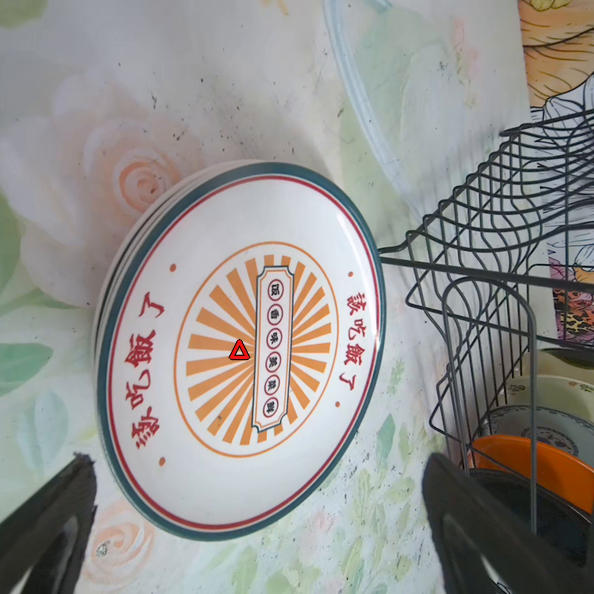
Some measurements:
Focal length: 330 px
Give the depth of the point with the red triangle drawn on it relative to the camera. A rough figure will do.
7 in
